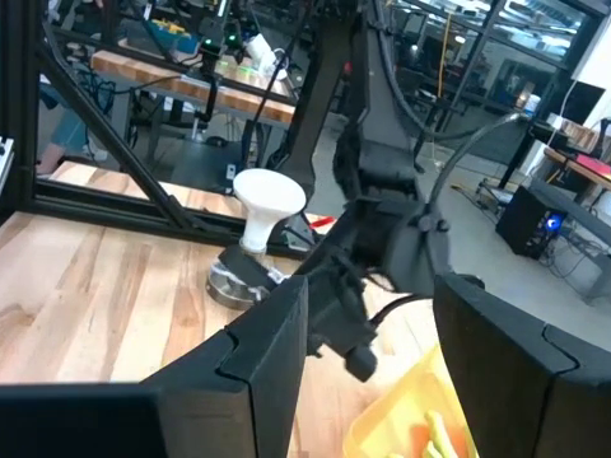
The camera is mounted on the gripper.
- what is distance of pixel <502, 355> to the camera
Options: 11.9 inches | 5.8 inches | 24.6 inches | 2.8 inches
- 2.8 inches
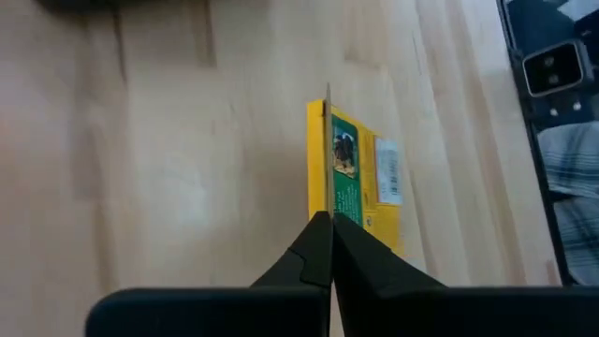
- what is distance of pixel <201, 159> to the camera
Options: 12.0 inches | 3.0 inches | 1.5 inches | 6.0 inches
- 6.0 inches
